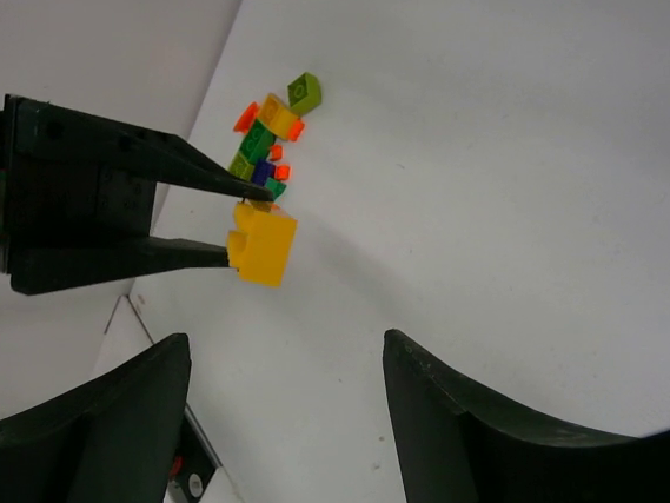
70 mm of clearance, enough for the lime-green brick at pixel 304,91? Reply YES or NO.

YES

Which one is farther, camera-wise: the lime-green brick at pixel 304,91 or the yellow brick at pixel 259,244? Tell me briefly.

The lime-green brick is more distant.

